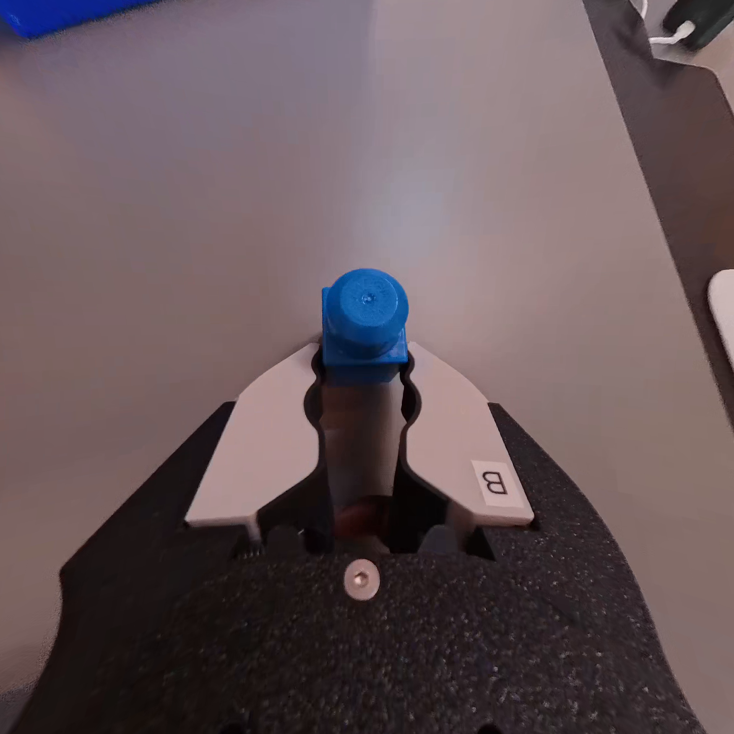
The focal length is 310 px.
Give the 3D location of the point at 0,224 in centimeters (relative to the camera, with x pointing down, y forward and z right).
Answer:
(-6.4, 14.0, -16.6)

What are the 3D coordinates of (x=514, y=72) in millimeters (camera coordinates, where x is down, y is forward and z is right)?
(-223, 233, 112)

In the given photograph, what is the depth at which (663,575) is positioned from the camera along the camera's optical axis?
0.163 meters

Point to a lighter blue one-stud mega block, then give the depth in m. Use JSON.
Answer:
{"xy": [365, 322], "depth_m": 0.095}

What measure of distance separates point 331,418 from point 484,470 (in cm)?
8.8

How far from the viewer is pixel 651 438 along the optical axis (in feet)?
0.595

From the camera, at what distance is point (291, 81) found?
19.0 cm

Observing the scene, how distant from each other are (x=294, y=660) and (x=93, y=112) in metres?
0.248

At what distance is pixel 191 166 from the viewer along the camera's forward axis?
0.540 ft

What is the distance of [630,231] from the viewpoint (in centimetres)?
21.8

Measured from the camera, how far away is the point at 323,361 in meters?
0.112

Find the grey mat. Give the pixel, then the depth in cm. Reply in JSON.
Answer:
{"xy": [198, 198], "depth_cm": 16.1}

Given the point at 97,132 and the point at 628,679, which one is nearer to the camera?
the point at 628,679

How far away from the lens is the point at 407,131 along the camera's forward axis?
0.653 ft

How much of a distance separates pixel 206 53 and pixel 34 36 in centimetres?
8.4

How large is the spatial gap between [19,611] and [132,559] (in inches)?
4.48

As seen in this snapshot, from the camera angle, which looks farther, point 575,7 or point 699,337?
point 575,7

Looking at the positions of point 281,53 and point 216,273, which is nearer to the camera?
point 216,273

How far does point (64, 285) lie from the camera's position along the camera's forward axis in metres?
0.139
